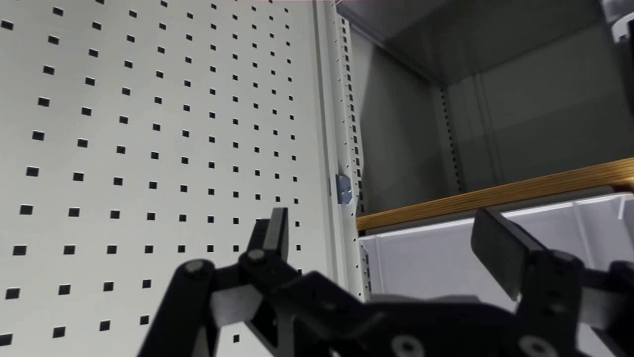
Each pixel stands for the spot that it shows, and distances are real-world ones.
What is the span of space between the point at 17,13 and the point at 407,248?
602mm

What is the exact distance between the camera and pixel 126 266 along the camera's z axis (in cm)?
37.4

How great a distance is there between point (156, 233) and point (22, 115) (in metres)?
0.178

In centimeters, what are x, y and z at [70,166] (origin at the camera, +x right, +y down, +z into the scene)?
(-25.5, -1.2, 35.8)

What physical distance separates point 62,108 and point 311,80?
0.438 metres

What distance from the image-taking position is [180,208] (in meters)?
0.433

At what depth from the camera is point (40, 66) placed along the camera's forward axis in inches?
14.18

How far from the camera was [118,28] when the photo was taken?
16.92 inches

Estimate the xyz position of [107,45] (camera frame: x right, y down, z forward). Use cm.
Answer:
(-25.0, -16.3, 41.6)

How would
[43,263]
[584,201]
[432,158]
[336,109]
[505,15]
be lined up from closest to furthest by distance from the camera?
[43,263] < [584,201] < [336,109] < [505,15] < [432,158]

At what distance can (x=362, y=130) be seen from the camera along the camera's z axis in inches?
31.86

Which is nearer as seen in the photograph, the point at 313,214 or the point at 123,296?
the point at 123,296

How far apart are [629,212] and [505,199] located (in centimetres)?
12.8

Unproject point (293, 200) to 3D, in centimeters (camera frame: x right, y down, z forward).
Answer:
(-3.1, 3.7, 57.6)

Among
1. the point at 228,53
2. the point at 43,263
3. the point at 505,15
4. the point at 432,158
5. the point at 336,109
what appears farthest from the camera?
the point at 432,158

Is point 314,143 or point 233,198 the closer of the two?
point 233,198

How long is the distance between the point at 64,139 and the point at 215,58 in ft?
0.812

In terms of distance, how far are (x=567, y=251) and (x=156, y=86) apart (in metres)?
0.560

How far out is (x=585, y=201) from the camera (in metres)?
0.403

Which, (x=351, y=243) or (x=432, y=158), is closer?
(x=351, y=243)

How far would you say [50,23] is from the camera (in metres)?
0.377

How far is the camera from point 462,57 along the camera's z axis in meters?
1.060

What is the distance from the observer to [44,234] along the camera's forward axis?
1.082 feet
